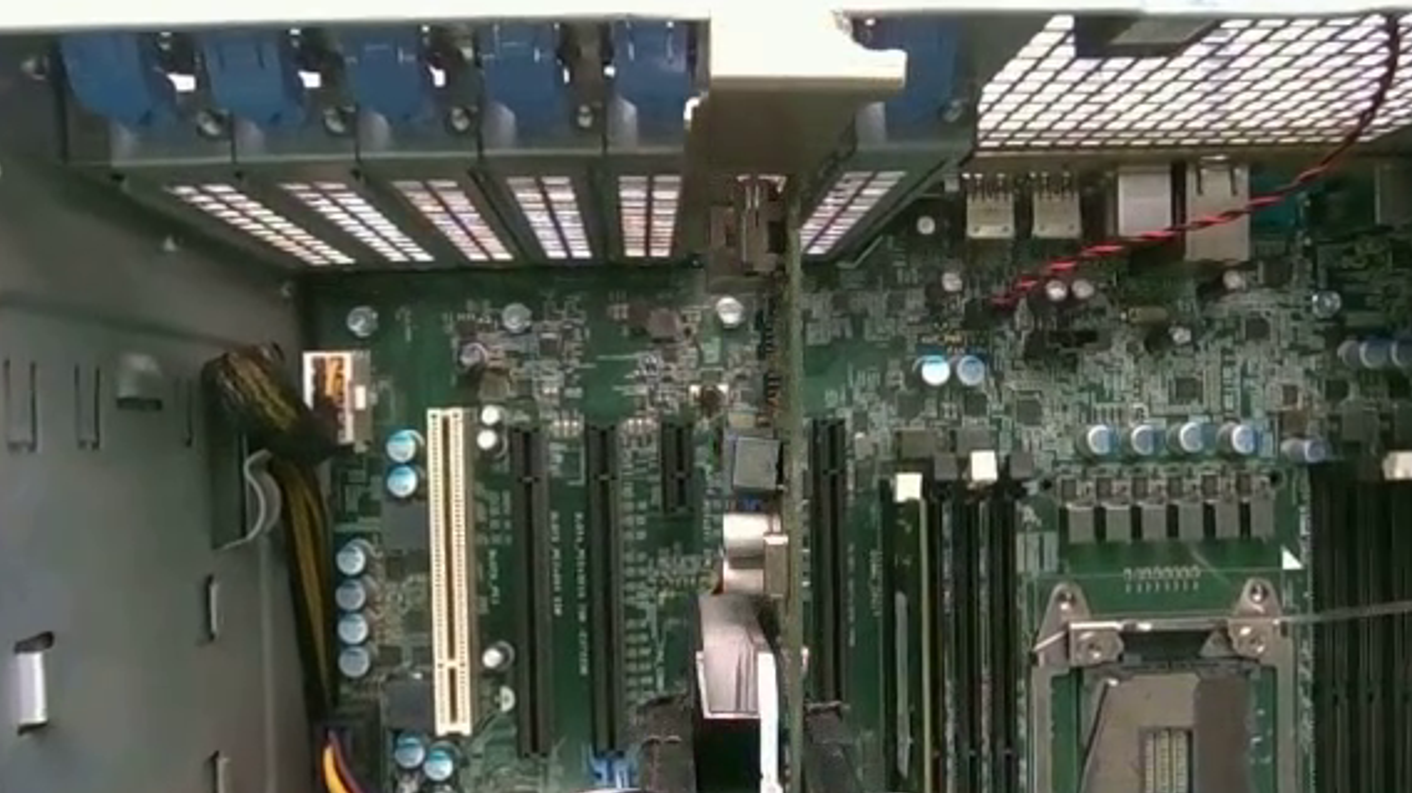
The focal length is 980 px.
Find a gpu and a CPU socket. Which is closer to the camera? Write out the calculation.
Gpu: pixel (737, 707), depth ≈ 13.4 cm
CPU socket: pixel (1169, 739), depth ≈ 27.4 cm
Comparison: 13.4 < 27.4
Closer to the camera: gpu
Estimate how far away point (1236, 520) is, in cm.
26.8
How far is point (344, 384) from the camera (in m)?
0.243
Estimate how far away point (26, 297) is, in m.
0.149
